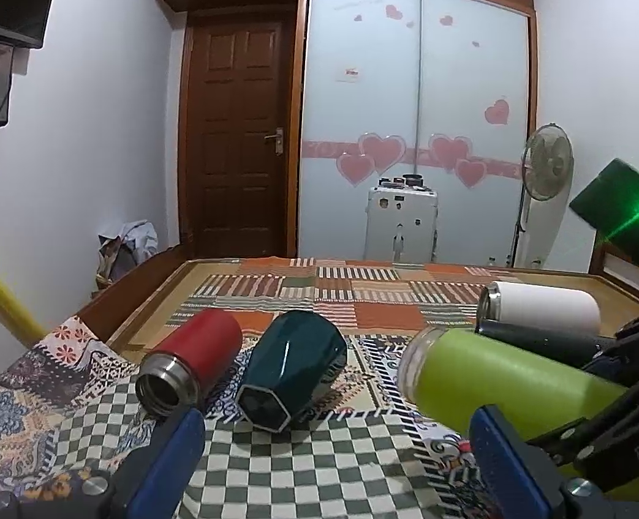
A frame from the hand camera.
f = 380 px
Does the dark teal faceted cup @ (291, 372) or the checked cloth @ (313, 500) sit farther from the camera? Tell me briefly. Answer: Farther: the dark teal faceted cup
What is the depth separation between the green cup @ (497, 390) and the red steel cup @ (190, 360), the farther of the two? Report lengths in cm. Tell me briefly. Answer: Just about 9.3 cm.
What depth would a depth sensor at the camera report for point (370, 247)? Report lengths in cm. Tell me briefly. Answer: Approximately 198.1 cm.
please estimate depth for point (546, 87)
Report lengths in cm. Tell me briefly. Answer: 193.9 cm, roughly.
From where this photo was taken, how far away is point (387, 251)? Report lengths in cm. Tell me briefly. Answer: Point (387, 251) sits about 196.1 cm away.
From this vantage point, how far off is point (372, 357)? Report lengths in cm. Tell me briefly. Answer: The camera is 38.7 cm from point (372, 357).
